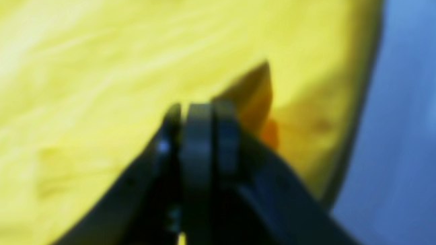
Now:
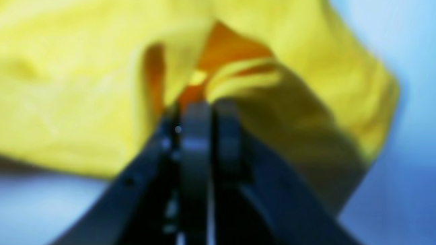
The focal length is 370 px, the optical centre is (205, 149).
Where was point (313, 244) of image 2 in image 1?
on the gripper
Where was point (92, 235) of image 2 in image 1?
on the gripper
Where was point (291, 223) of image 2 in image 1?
on the gripper
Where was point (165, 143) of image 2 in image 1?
on the gripper
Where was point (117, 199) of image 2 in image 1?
on the gripper
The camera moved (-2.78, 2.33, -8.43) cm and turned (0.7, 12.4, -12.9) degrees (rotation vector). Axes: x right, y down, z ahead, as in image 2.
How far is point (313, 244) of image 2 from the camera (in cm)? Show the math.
Match in image 1: it moves with the camera, so can't triangulate
Depth ≈ 6.5 cm
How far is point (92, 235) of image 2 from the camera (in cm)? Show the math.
Match in image 1: it moves with the camera, so can't triangulate
Depth ≈ 6.8 cm
